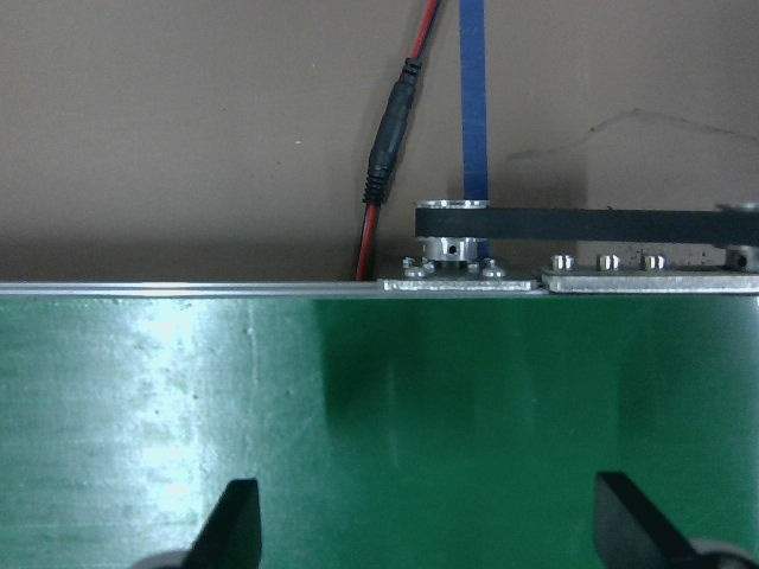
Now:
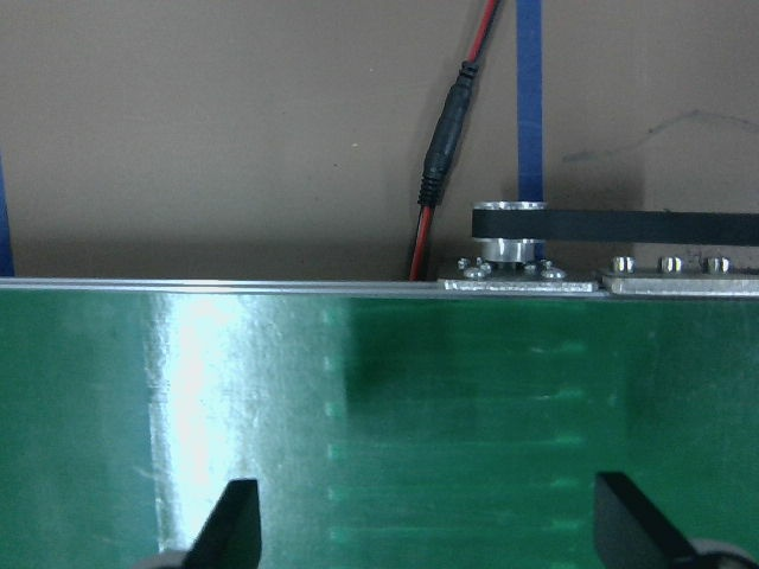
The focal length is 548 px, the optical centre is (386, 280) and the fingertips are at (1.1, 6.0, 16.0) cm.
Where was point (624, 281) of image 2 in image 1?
[562, 279]
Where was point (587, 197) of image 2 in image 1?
[532, 195]
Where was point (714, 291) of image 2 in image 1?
[649, 288]
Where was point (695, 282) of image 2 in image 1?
[631, 280]
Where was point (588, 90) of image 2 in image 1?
[531, 89]
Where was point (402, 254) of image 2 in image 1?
[348, 253]
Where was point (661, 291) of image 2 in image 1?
[597, 288]
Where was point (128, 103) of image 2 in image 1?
[59, 98]
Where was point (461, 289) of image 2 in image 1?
[401, 289]
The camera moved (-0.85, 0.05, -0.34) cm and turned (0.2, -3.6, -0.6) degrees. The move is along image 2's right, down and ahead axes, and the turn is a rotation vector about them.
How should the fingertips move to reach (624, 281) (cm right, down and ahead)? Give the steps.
Match in image 1: (562, 279)
Lens distortion: small
Corrected for the turn = (562, 279) rotated by (-0.2, 3.6, 0.6) degrees = (601, 283)
Parallax in x = 601 - 624 = -23 px
Pixels from centre = 601 - 386 = 215 px
Depth = (focal length * move right - pixels from centre * move ahead) / parallax = (548 * (-0.85) - 215 * (-0.34)) / (-23) = (-465.8 - (-73.1)) / (-23) = -392.7 / (-23) = 17.1 cm
Right of the camera = (x - centre x) * depth / focal length = (624 - 386) * 17.1 / 548 = 7.4 cm
Down from the camera = (y - centre y) * depth / focal length = (281 - 280) * 17.1 / 548 = 0.0 cm
Offset = (right, down, depth) - fingertips = (7.4, 0.0, 17.1) - (1.1, 6.0, 16.0) = (6.3, -6.0, 1.1) cm
Between the fingers? no
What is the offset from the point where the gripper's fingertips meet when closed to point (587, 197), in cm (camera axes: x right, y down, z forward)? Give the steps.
Match in image 1: (532, 195)
Lens distortion: small
Corrected for the turn = (532, 195) rotated by (-0.2, 3.6, 0.6) degrees = (570, 197)
Parallax in x = 570 - 587 = -17 px
Pixels from centre = 570 - 386 = 184 px
Depth = (focal length * move right - pixels from centre * move ahead) / parallax = (548 * (-0.85) - 184 * (-0.34)) / (-17) = (-465.8 - (-62.56)) / (-17) = -403.24 / (-17) = 23.7 cm
Right of the camera = (x - centre x) * depth / focal length = (587 - 386) * 23.7 / 548 = 8.7 cm
Down from the camera = (y - centre y) * depth / focal length = (197 - 280) * 23.7 / 548 = -3.6 cm
Offset = (right, down, depth) - fingertips = (8.7, -3.6, 23.7) - (1.1, 6.0, 16.0) = (7.6, -9.6, 7.7) cm
Between the fingers? no
